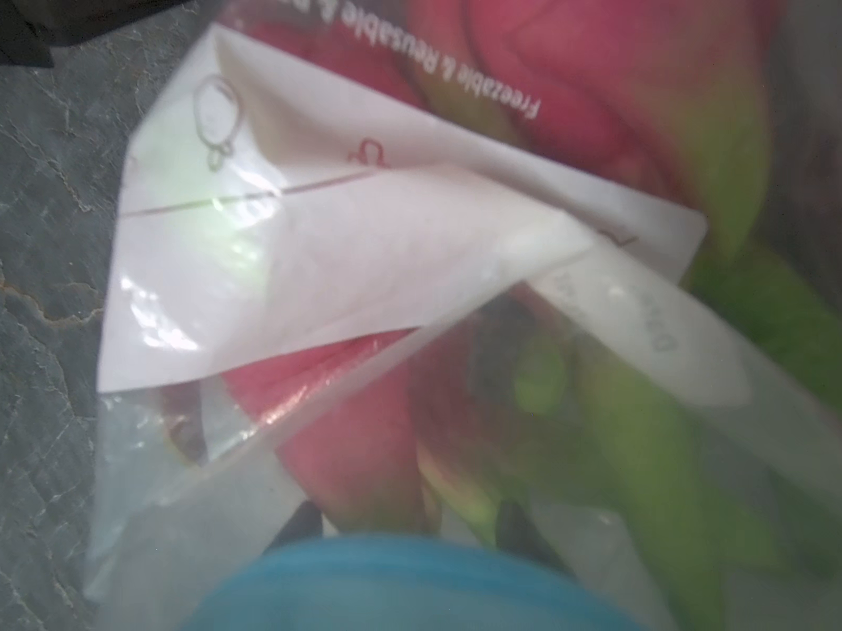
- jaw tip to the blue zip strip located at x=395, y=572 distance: 4.0 cm
